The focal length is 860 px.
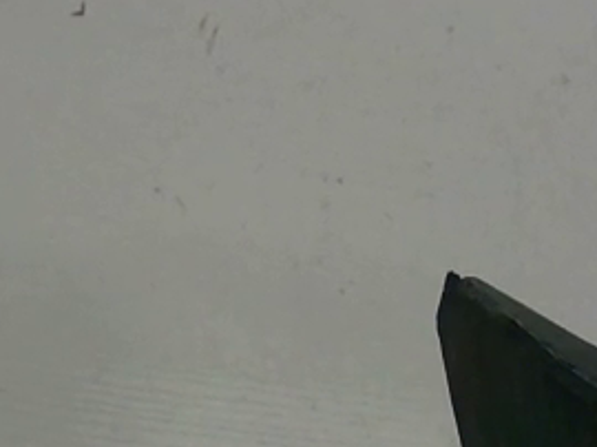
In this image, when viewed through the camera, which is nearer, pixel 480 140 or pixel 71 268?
pixel 71 268

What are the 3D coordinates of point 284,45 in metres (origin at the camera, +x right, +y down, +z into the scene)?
(-0.008, -0.096, 0.463)

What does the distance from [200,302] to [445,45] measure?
0.699 feet

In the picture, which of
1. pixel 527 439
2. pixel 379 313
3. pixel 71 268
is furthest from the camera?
pixel 379 313

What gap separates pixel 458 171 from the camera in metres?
0.47

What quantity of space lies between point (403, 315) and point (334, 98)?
0.12m

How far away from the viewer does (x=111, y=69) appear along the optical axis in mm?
426

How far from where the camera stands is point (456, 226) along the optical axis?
0.46 meters

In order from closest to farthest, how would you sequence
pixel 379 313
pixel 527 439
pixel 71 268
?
pixel 527 439 → pixel 71 268 → pixel 379 313

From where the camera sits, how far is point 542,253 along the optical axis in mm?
469

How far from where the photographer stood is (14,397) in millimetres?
359

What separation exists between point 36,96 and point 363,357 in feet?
0.66

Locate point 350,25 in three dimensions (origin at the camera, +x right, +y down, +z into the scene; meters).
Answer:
(0.028, -0.111, 0.481)

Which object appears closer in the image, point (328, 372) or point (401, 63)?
point (328, 372)

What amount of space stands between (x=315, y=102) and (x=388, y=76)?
0.05 metres

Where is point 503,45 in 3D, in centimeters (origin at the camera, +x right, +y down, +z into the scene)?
(11.9, -10.4, 51.1)

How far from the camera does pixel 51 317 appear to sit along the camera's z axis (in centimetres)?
37.5

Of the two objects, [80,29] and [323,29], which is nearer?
[80,29]

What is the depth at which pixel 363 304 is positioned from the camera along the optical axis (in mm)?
426

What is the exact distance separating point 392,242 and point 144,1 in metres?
0.18

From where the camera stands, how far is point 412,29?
49.4cm

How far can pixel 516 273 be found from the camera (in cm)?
46.0

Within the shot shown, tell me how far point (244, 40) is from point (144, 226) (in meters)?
0.12
